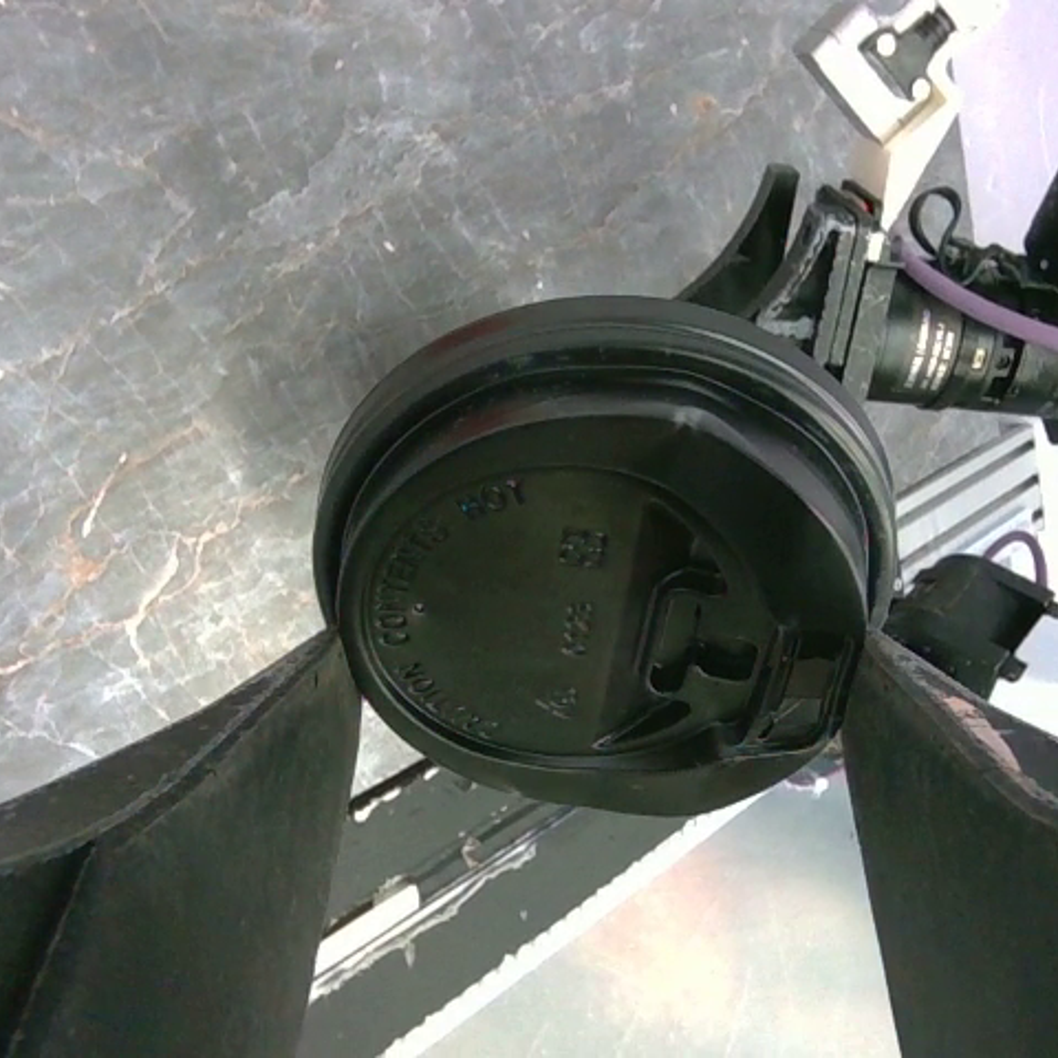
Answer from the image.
the black lid at pixel <605, 516> camera range: 12 cm.
the black lid at pixel <605, 516> width across: 8 cm.
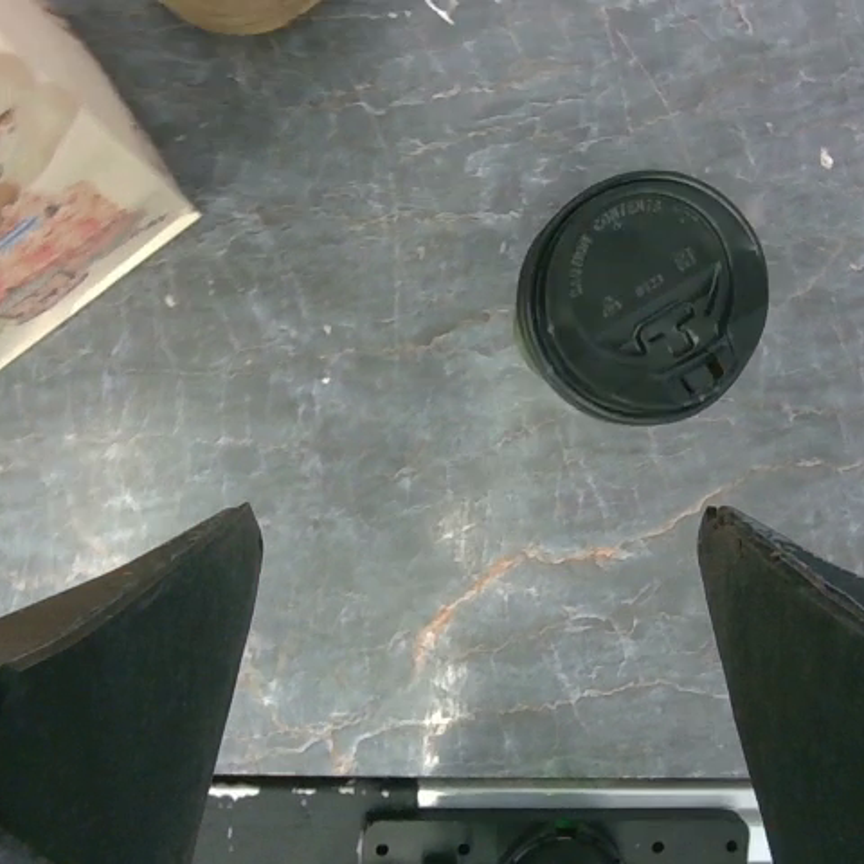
the black lid at pixel <639, 296> camera range: 27 cm.
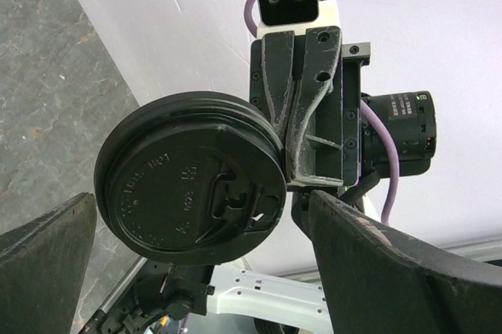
the black plastic lid at pixel <190, 179> camera range: 16 cm.
